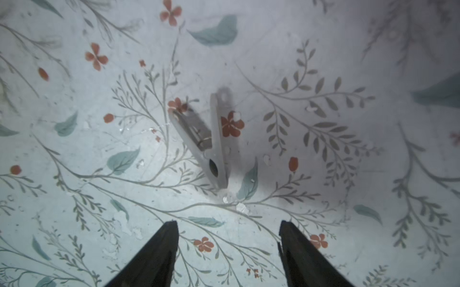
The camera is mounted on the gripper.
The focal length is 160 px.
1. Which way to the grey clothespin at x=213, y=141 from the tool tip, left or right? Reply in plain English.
To line up with the grey clothespin at x=213, y=141, the gripper must shift left.
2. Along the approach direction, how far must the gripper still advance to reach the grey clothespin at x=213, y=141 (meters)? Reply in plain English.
Projected onto the approach axis, the distance from the fingertips to the grey clothespin at x=213, y=141 comes to 0.032m.
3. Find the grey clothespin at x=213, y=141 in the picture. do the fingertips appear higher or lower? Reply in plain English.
The fingertips are lower in the picture.
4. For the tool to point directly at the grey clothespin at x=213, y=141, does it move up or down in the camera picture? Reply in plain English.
For the jaws to point directly at the grey clothespin at x=213, y=141, the camera frame direction is up.
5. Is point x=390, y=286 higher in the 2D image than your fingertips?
No.
